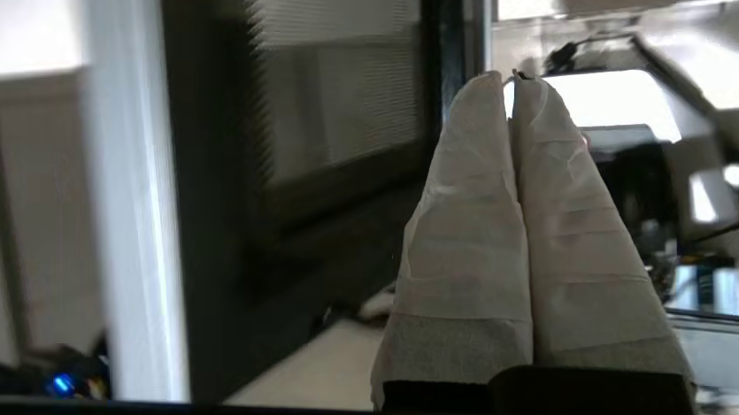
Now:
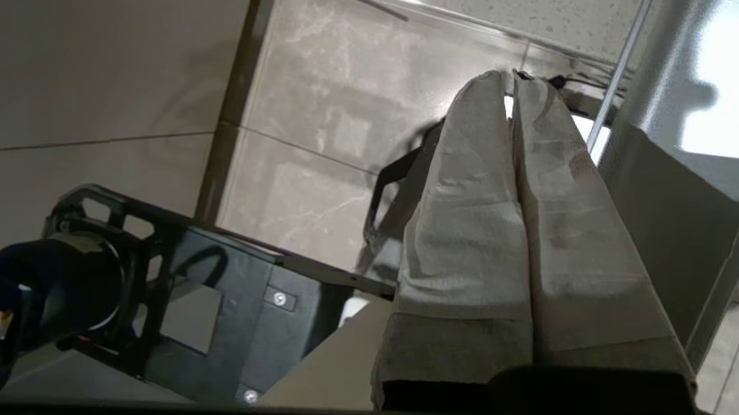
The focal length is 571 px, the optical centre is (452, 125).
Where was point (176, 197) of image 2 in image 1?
hidden
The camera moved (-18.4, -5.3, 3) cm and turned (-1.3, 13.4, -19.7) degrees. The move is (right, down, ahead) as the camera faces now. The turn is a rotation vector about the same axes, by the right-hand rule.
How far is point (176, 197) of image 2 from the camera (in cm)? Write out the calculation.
Match in image 1: hidden, so can't triangulate
Depth: about 121.8 cm
